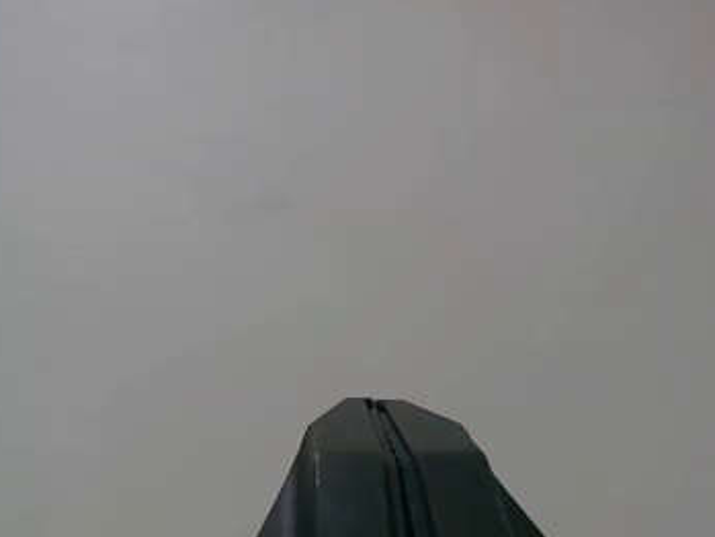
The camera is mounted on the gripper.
Pixel (x=355, y=480) is at a depth of 7 cm.
The image puts pixel (x=447, y=460) at a depth of 7 cm.
The range from the camera to pixel (x=281, y=533) is 7 cm.
The z-distance from the camera to pixel (x=447, y=447) is 8 cm.
The 3D distance between pixel (x=355, y=480) and pixel (x=447, y=447) comes to 1 cm.
